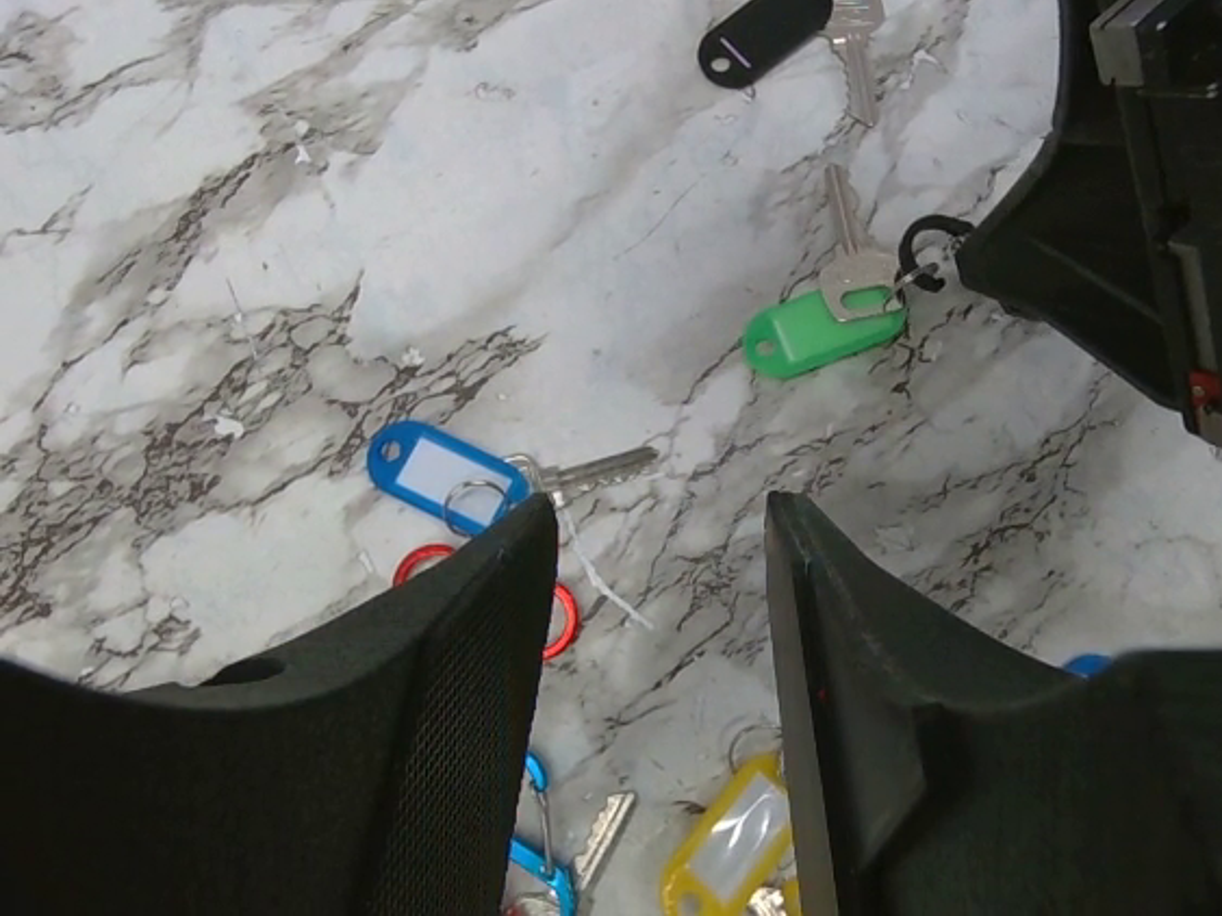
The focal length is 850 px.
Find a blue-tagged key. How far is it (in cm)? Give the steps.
Position in the image: (422, 465)
Edge pixels: (426, 510), (465, 442)
Size in the image = √((465 − 426)² + (510 − 442)²) = 78 px
True size ≈ 2.1 cm
Distance = focal length × true size ÷ size in the image = 850 × 2.1 ÷ 78 = 22.9 cm
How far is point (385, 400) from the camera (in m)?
0.24
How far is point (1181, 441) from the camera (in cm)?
24.5
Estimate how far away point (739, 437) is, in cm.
24.4
